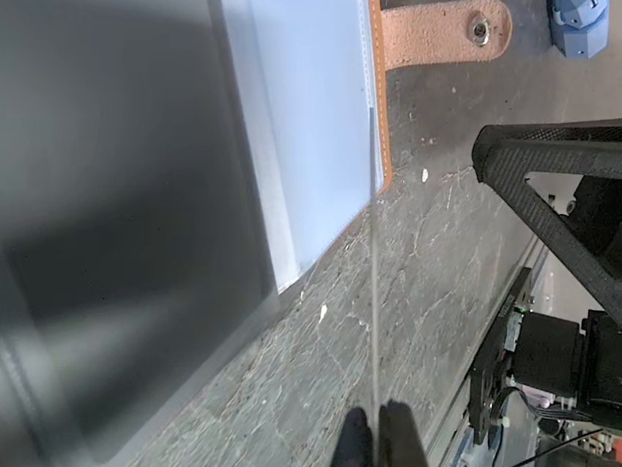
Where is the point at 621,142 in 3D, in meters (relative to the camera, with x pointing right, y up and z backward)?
(0.118, 0.032, -0.170)

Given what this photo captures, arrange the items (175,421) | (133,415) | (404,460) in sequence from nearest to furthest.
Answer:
(404,460), (133,415), (175,421)

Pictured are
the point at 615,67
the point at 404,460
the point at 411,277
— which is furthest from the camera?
the point at 615,67

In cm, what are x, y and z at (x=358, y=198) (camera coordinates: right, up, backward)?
(1.8, 1.3, -17.5)

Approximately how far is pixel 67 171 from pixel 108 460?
5.4cm

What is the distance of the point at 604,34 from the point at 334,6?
0.49 m

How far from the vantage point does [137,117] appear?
97 millimetres

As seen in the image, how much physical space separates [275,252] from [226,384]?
0.123ft

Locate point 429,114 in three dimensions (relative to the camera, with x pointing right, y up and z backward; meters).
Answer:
(0.061, 0.057, -0.238)

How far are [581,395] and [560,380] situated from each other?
1.8 centimetres

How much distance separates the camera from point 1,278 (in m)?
0.09

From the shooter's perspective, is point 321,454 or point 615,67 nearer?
point 321,454

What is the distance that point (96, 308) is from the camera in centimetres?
9.9

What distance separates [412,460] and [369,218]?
0.12 metres

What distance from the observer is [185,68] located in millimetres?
103

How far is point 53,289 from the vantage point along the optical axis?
9.2cm

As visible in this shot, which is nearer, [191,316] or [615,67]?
[191,316]

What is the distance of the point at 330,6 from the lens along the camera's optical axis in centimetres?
14.1

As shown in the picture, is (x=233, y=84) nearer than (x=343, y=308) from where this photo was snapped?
Yes

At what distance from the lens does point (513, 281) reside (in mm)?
492

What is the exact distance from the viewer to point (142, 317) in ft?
0.35

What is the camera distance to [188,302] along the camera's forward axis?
0.12 m

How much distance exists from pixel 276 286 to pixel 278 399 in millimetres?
46
